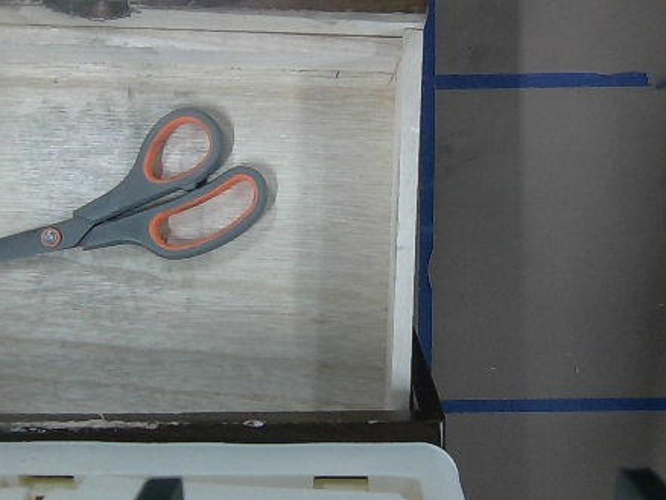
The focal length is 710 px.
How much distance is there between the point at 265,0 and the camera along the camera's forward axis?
1.044 feet

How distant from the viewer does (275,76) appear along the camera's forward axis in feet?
1.26

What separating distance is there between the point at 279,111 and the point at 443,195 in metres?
0.16

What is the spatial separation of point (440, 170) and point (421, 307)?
99 millimetres

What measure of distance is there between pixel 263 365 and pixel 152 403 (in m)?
0.06

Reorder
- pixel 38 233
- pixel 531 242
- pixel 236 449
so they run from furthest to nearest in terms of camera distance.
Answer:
pixel 531 242
pixel 38 233
pixel 236 449

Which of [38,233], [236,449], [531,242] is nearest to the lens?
[236,449]

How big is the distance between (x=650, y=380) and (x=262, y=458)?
343mm

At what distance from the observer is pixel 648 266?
500 millimetres

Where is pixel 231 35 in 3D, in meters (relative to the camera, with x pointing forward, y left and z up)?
(0.346, 0.050, 0.106)

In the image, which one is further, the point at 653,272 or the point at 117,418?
the point at 653,272

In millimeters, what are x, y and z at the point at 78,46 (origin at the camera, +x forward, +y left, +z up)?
(353, 128, 102)

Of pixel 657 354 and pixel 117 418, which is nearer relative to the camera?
pixel 117 418

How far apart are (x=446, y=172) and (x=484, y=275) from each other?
3.11 inches

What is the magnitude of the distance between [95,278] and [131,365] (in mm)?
51

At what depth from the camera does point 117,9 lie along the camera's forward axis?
334mm

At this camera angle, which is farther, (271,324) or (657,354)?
(657,354)

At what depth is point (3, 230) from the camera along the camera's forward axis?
387 mm

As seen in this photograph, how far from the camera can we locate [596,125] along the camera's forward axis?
1.586 feet

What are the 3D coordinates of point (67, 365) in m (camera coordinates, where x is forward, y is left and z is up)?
(0.388, 0.145, -0.063)

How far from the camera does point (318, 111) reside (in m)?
0.38

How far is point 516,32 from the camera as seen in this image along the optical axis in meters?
0.47

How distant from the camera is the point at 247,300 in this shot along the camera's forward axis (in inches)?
15.19
